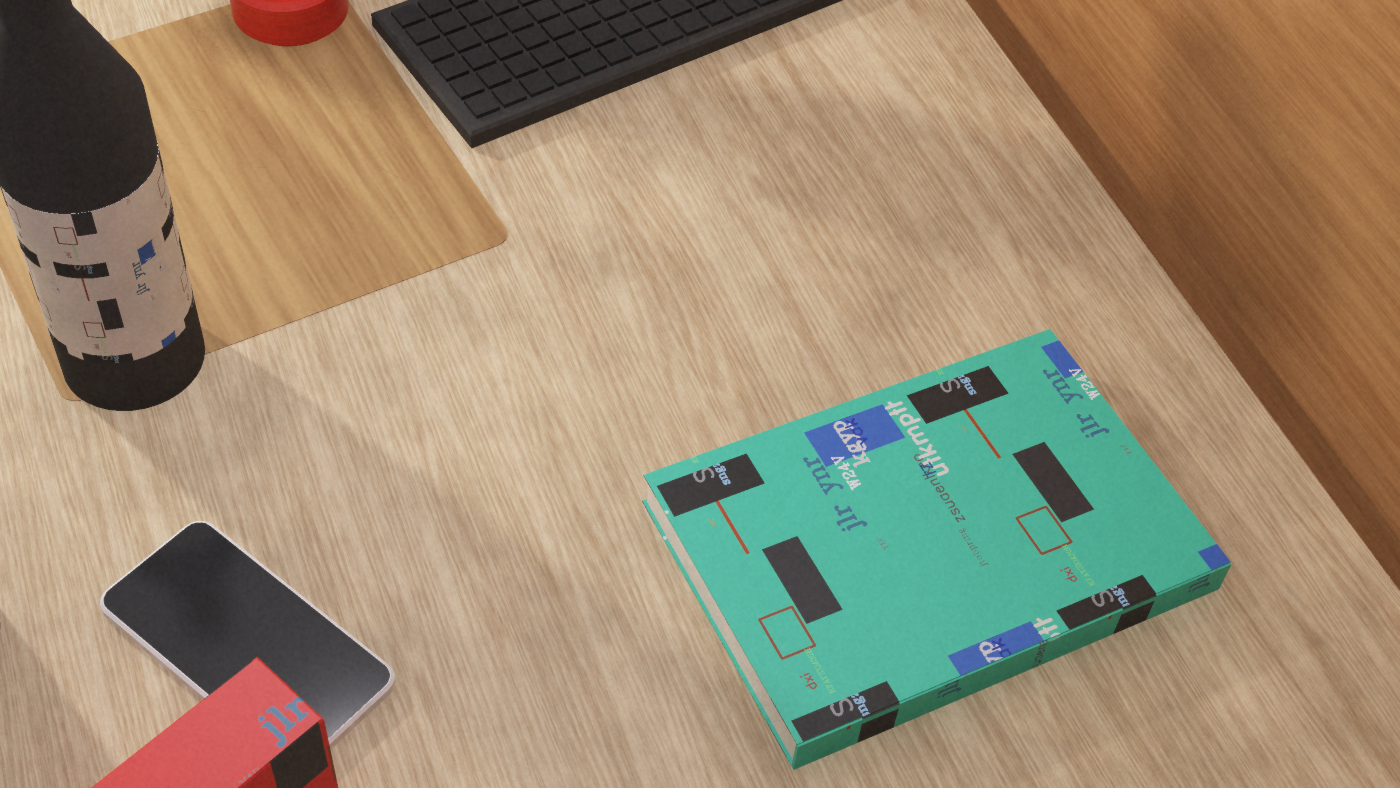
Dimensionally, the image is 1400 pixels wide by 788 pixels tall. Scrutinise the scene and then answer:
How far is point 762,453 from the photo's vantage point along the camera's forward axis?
3.191 feet

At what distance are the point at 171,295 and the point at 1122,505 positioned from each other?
1.639 ft

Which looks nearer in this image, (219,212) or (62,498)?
(62,498)

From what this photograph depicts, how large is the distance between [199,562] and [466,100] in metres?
0.350

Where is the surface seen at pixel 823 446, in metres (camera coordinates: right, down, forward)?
(0.064, 0.027, 0.978)

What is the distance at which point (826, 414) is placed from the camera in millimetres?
991

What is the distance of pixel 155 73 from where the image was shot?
1162 millimetres

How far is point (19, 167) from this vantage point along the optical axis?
0.860 m

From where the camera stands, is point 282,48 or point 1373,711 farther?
point 282,48

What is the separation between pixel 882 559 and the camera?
36.82 inches

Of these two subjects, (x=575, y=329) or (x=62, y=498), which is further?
(x=575, y=329)

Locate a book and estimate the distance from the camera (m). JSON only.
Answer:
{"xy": [927, 542], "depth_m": 0.943}

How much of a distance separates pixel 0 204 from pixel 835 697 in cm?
57.0

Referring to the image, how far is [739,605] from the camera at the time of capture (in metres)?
0.914

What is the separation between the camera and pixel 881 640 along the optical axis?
0.906 metres

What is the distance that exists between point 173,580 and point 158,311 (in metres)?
0.138

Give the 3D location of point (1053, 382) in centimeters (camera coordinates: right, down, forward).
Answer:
(19.1, -0.6, 101.3)

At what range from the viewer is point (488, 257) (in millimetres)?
1081
